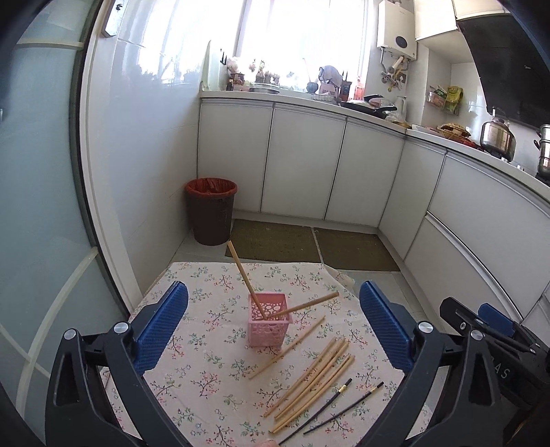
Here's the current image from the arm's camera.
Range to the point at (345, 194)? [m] approx. 1.243 m
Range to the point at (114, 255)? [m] approx. 0.348 m
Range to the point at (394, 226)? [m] approx. 1.157 m
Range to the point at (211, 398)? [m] approx. 0.272 m
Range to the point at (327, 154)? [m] approx. 1.119 m
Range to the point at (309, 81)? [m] approx. 1.419 m
